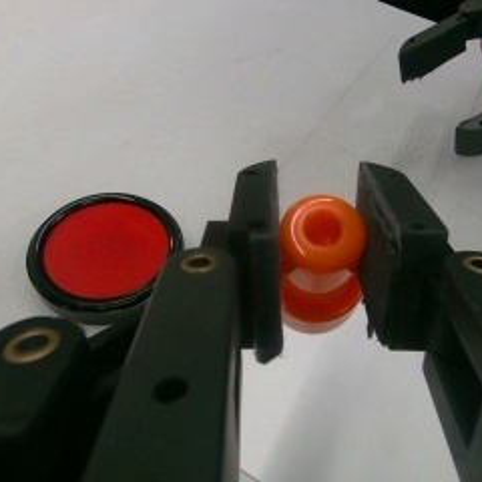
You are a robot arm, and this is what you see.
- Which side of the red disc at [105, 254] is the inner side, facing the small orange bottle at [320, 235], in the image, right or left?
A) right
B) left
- A
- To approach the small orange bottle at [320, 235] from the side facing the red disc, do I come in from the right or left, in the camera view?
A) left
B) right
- A
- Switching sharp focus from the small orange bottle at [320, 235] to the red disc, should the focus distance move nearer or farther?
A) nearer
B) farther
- B
